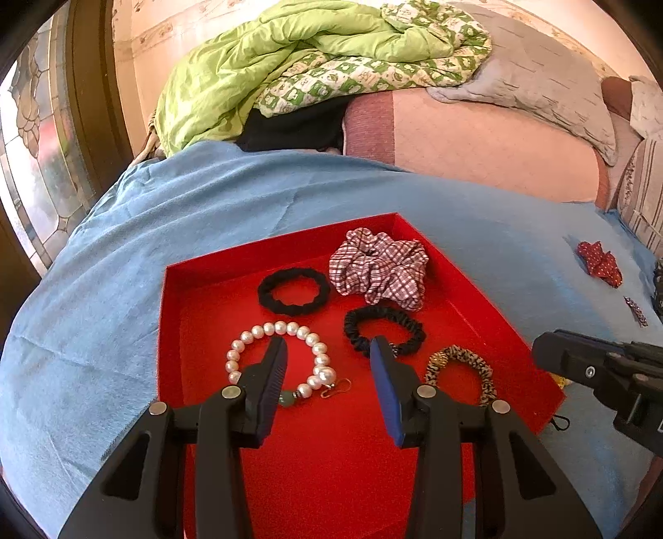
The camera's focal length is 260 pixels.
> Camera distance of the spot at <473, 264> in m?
0.250 meters.
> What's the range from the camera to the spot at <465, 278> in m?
0.186 meters.
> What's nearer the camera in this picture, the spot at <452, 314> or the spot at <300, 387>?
The spot at <300, 387>.
